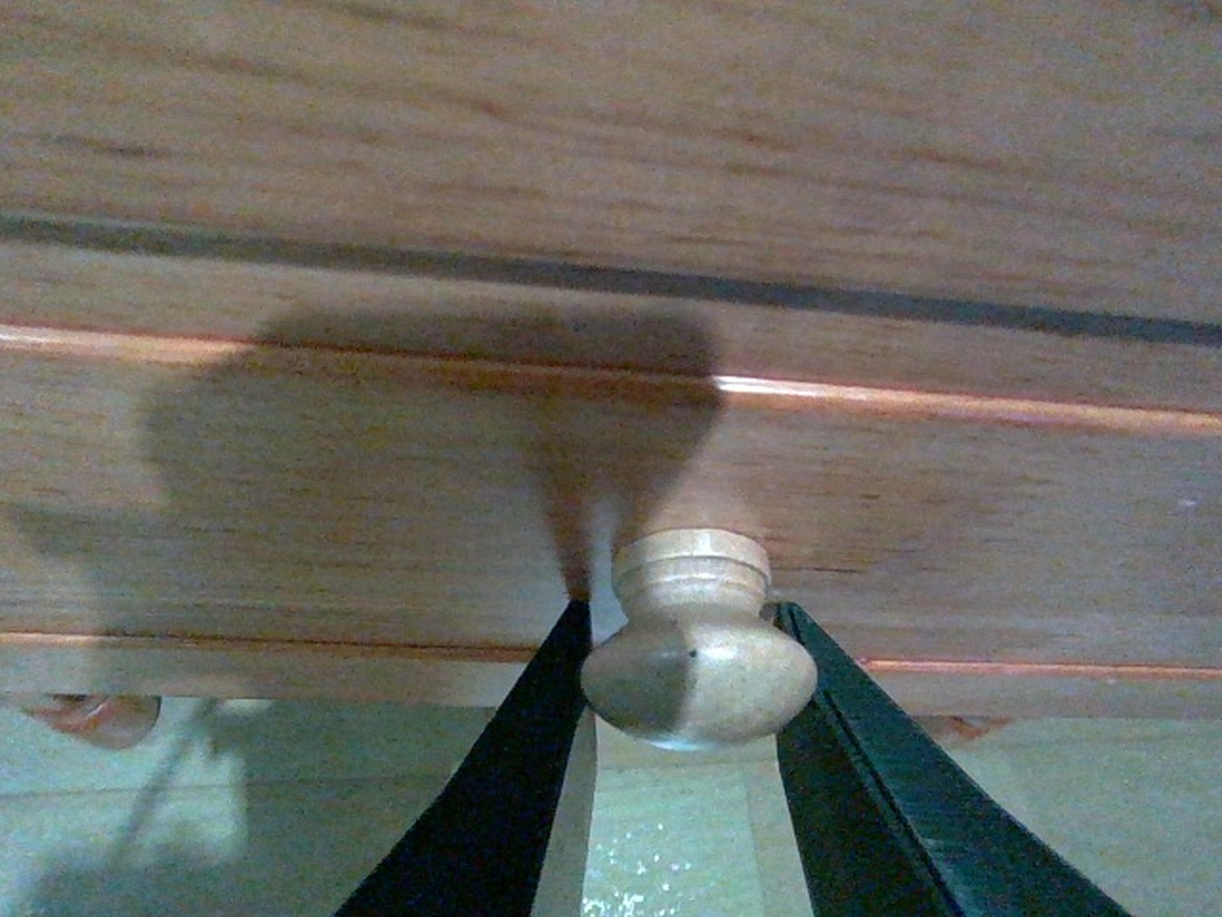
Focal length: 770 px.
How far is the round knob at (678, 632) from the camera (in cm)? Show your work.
Physical size ≈ 2.2 cm
Endpoints: (638, 542), (728, 744)
Size in pixels = √((728 - 638)² + (744 - 542)²) = 221 px
Depth = focal length · physical size / size in pixels = 770 · 2.2 / 221 = 7.7 cm
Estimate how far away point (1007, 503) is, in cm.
7.4
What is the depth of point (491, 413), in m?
0.061
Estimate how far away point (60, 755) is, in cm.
35.9
